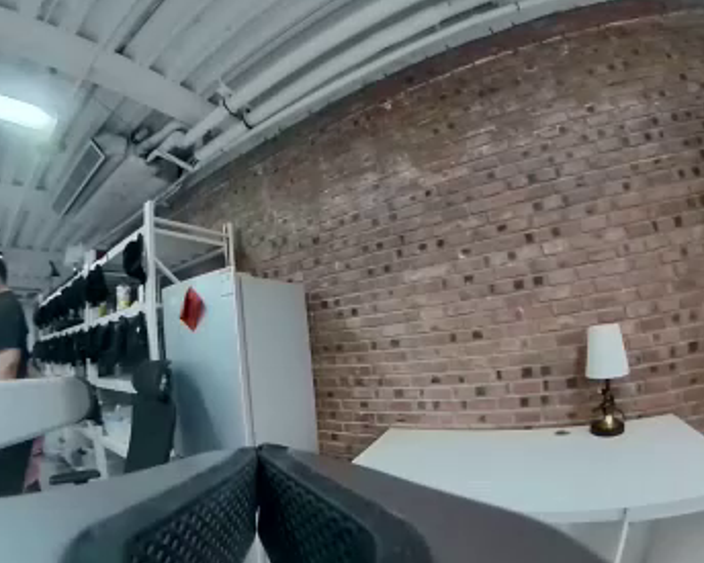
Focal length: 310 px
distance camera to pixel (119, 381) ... 5 ft
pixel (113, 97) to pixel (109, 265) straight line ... 4 ft
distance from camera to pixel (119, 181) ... 6 ft
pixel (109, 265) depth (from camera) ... 6 ft
